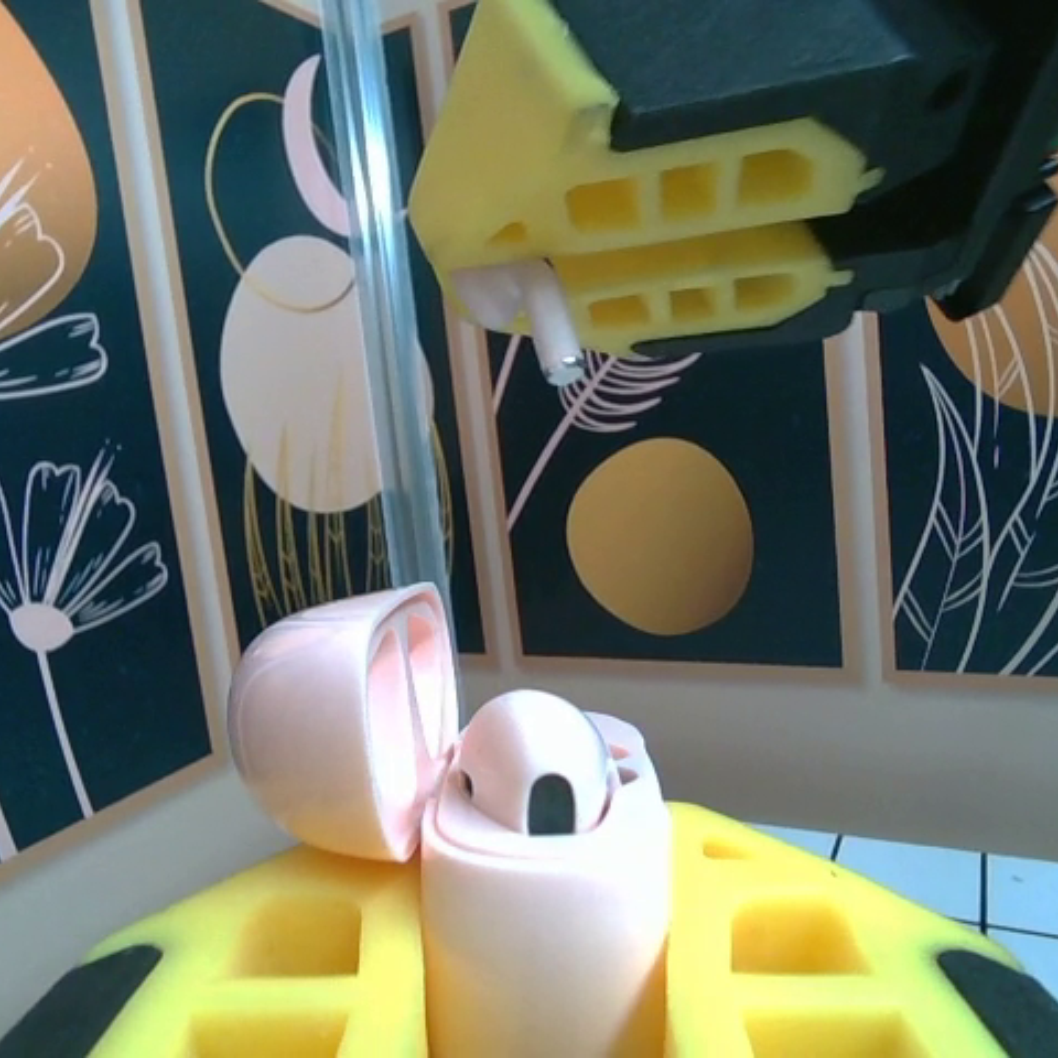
Looking at the picture, what's the actual width of the pale earbud at pixel (536, 770) (centimetres)?
Answer: ~1.4 cm
